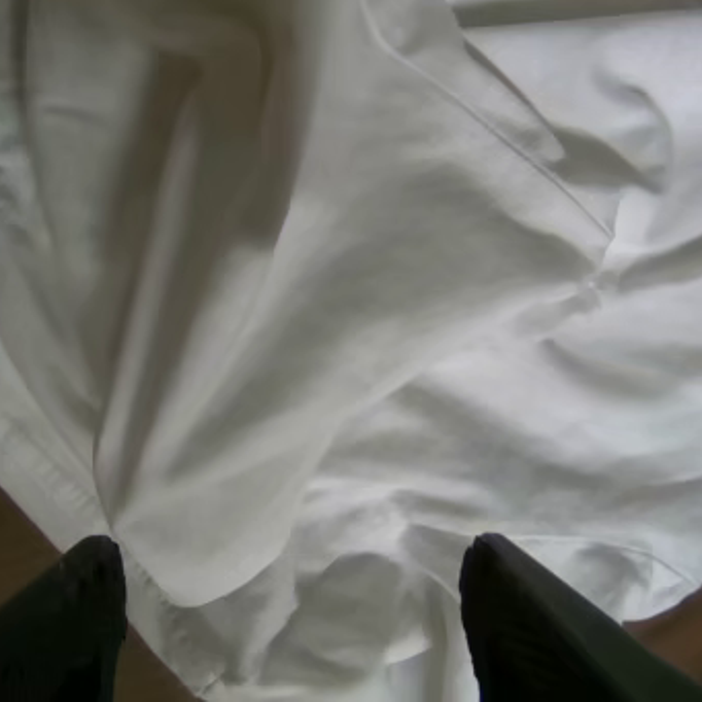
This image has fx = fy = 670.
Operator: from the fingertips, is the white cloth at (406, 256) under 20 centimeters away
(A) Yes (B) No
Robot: (A)
